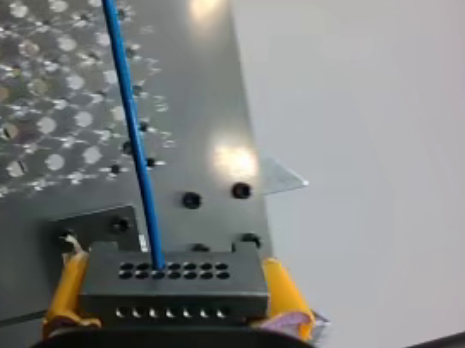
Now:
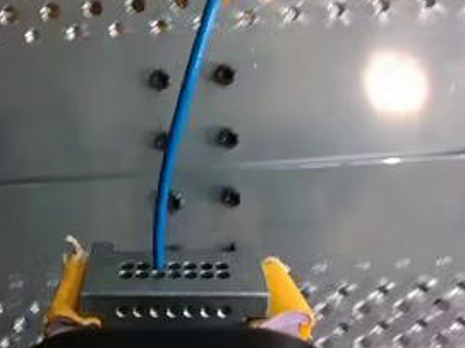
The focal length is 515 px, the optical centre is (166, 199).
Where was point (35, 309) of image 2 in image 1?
out of view
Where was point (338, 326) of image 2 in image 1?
out of view
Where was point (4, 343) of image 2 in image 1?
out of view
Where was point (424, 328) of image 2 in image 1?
out of view
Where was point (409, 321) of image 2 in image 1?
out of view
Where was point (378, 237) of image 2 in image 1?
out of view
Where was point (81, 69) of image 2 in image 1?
out of view
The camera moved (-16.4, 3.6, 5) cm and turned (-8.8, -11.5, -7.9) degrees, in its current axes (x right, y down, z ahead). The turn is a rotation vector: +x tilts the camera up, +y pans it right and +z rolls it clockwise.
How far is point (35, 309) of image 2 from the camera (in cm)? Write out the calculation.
Same point in image 1: out of view, so can't triangulate
Estimated depth ≈ 28.0 cm
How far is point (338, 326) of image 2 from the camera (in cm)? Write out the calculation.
Same point in image 1: out of view, so can't triangulate
Estimated depth ≈ 27.2 cm
